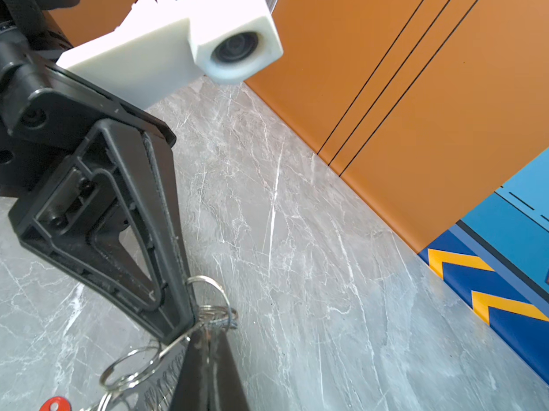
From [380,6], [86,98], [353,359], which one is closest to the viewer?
[86,98]

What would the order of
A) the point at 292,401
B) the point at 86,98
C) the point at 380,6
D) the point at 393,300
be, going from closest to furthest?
the point at 86,98 → the point at 292,401 → the point at 393,300 → the point at 380,6

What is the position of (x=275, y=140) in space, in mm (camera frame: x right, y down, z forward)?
(-4, -135, 652)

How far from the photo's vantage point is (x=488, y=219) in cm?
57.5

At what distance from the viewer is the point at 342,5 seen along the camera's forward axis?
643 millimetres

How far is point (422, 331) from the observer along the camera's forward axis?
1.565ft

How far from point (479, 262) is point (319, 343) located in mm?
368

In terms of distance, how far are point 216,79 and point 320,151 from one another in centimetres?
64.2

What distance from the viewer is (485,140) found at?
1.823 ft

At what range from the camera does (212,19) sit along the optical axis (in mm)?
97

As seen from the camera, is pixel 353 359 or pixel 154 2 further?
pixel 353 359

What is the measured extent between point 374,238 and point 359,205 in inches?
3.13

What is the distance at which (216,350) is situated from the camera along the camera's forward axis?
0.083 meters

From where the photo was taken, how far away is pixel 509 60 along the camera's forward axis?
517mm

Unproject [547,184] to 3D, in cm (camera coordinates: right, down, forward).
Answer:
(37.9, -3.4, 52.6)

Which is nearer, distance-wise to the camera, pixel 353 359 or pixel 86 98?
pixel 86 98

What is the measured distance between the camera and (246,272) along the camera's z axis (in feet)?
1.238

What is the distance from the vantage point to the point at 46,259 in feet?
0.359

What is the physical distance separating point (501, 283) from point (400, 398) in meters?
0.312

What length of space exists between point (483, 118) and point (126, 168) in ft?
1.962

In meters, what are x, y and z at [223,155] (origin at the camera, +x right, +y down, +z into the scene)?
(-0.094, -0.085, 0.522)

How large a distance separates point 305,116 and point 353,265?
387mm

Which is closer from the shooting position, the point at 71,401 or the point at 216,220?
the point at 71,401
